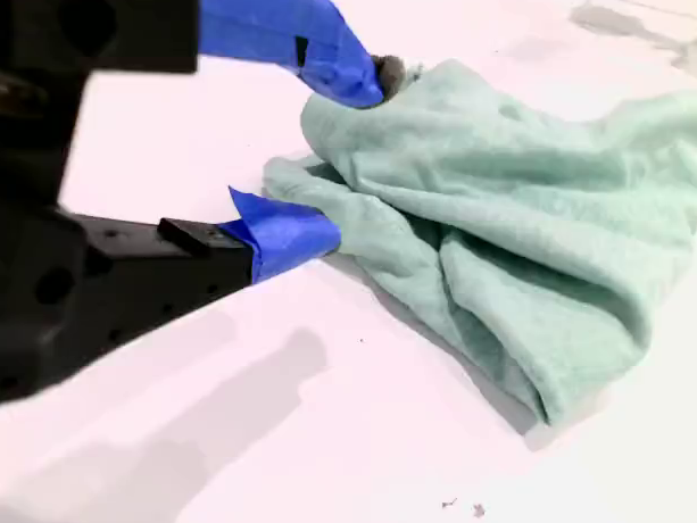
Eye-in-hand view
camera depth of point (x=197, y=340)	15.1 centimetres.
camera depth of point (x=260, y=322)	15.4 centimetres.
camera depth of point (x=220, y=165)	20.6 centimetres.
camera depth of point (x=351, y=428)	13.0 centimetres.
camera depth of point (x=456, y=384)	13.7 centimetres.
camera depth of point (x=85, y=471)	12.6 centimetres.
